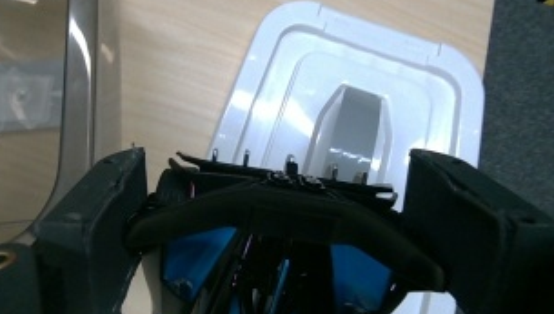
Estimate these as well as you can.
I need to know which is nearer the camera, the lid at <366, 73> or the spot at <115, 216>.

The spot at <115, 216>

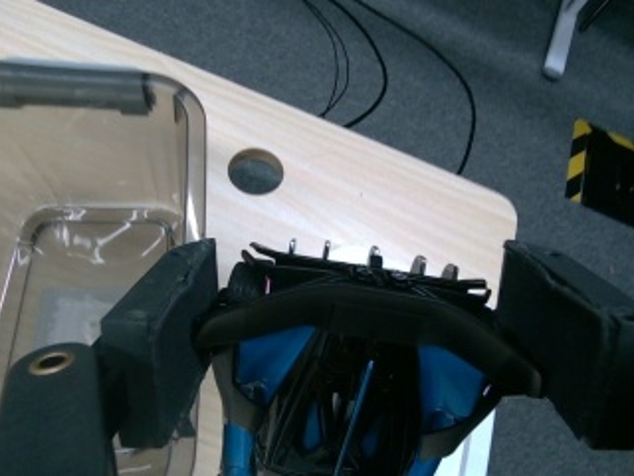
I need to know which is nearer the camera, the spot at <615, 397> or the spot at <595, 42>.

The spot at <615, 397>

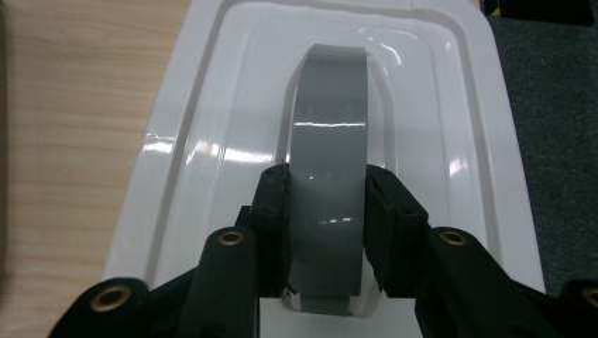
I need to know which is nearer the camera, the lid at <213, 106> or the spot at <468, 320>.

The spot at <468, 320>

